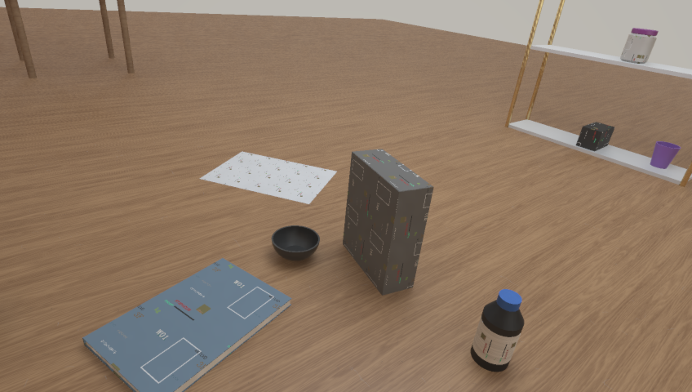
range offset the point at <178, 112> behind the box at <385, 219> - 33 inches.
how much farther the point at <367, 237> is than the bottle at <498, 331> - 7 inches.
farther from lens, the point at <210, 269> or the book at <186, 328> - The point at <210, 269>.
the point at <24, 255> or the point at <516, 233> in front - The point at <24, 255>.
